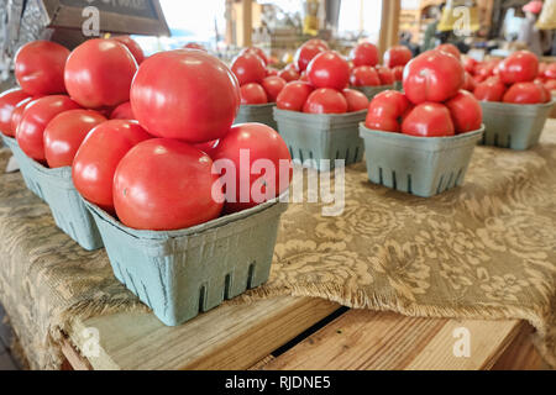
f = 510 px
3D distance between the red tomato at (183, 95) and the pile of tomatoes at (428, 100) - 15.6 inches
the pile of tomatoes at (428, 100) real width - 5.3 inches
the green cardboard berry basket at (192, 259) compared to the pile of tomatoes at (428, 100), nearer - the green cardboard berry basket
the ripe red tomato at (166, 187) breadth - 3.0 inches
